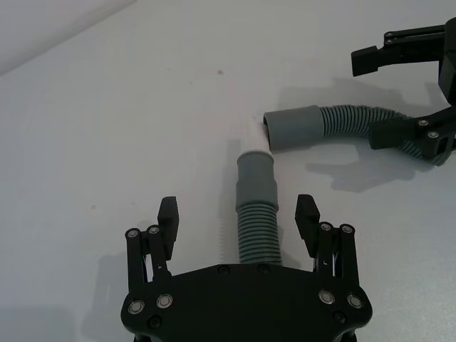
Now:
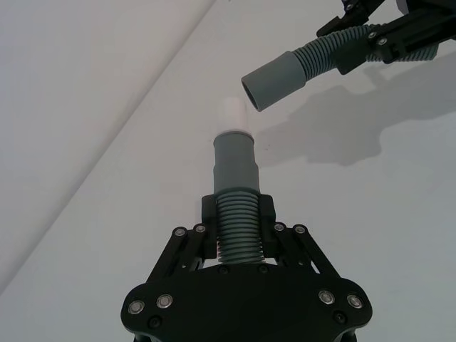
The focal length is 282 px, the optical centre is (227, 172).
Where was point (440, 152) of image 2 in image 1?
[447, 194]
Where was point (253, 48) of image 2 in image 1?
[287, 10]
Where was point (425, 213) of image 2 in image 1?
[417, 250]
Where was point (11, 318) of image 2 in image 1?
out of view
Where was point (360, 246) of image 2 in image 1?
hidden
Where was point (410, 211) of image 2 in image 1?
[403, 244]
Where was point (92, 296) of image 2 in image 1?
out of view
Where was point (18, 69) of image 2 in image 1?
out of view
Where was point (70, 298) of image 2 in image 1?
out of view
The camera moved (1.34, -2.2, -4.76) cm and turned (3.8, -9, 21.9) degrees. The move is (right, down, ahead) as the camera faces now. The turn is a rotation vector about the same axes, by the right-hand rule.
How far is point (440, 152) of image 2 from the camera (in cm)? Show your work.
Same point in image 1: (447, 194)
Lens distortion: small
Corrected for the turn = (447, 194) rotated by (-3.8, 9, -21.9) degrees = (522, 111)
Parallax in x = 522 − 440 = 82 px
Pixels from centre = 522 − 227 = 295 px
Depth = (focal length × move right − pixels from centre × move ahead) ÷ parallax = (282 × 1.34 − 295 × (-4.76)) ÷ 82 = (377.88 − (-1404.2)) ÷ 82 = 1782.08 ÷ 82 = 21.7 cm
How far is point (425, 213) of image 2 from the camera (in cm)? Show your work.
Same point in image 1: (417, 250)
Lens distortion: small
Corrected for the turn = (417, 250) rotated by (-3.8, 9, -21.9) degrees = (515, 184)
Parallax in x = 515 − 425 = 90 px
Pixels from centre = 515 − 227 = 288 px
Depth = (focal length × move right − pixels from centre × move ahead) ÷ parallax = (282 × 1.34 − 288 × (-4.76)) ÷ 90 = (377.88 − (-1370.88)) ÷ 90 = 1748.76 ÷ 90 = 19.4 cm
